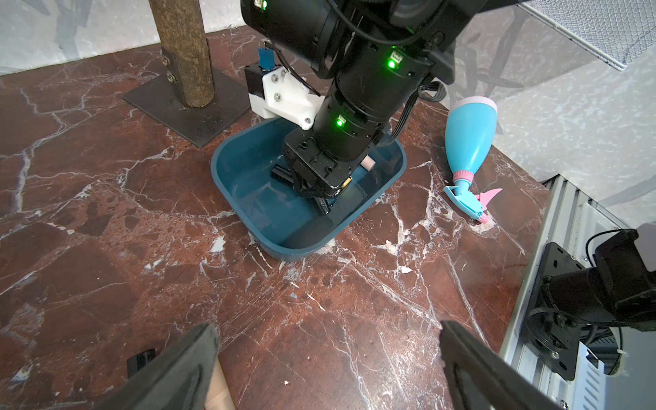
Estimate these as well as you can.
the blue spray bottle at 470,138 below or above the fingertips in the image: above
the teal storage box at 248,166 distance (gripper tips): 27 centimeters
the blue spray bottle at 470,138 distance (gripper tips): 43 centimeters
